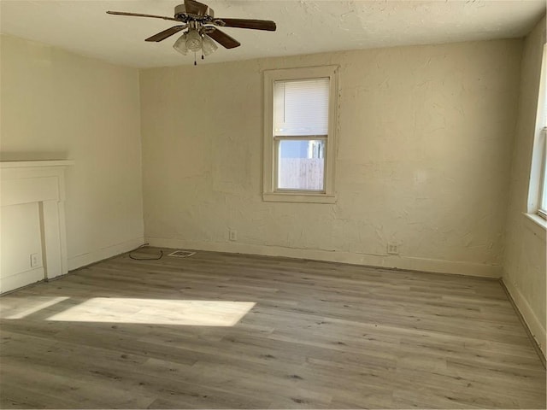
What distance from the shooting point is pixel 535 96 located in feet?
10.8

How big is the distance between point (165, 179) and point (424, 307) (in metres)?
3.78

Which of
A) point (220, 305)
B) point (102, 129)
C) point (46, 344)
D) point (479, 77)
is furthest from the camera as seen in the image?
point (102, 129)

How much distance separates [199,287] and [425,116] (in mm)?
3062

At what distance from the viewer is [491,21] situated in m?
3.37

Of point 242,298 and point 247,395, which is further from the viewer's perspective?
point 242,298

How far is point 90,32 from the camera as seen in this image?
368 cm

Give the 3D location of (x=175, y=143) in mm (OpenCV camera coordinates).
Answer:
(-1370, -868, 5383)

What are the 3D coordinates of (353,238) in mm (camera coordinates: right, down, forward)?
(976, 412, 4695)

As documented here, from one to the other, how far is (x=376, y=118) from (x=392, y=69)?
1.82ft

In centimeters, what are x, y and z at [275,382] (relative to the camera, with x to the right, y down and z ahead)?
(1, 105, 227)

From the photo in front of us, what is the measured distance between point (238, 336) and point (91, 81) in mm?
3619

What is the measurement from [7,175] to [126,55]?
6.40 ft

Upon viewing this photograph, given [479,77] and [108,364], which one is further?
[479,77]

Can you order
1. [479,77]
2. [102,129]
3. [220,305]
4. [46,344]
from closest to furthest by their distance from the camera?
[46,344] → [220,305] → [479,77] → [102,129]

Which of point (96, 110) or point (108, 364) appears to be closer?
point (108, 364)

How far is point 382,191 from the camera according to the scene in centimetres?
452

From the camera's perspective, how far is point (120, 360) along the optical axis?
8.21 feet

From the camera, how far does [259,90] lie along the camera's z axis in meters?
4.88

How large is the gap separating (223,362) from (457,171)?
127 inches

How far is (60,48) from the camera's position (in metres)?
4.20

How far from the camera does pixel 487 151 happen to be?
13.5 ft

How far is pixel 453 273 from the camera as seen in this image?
4312mm
